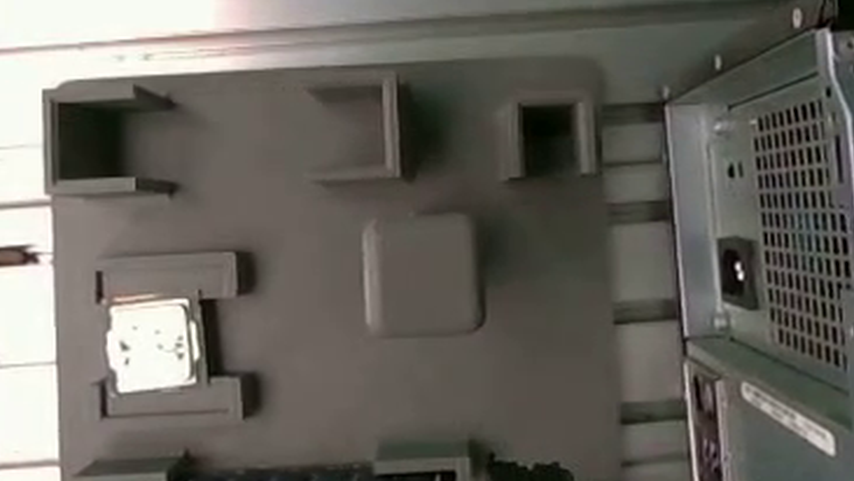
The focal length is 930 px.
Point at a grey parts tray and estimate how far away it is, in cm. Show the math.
Pixel: (334, 293)
Endpoints: (60, 347), (612, 320)
Size in pixels = √((612 - 60)² + (347 - 320)²) = 553 px
Actual size ≈ 21.6 cm
Distance = focal length · actual size / size in pixels = 930 · 21.6 / 553 = 36.3 cm
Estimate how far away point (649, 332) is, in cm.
36.8
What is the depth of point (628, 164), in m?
0.37
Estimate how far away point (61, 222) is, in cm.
36.2
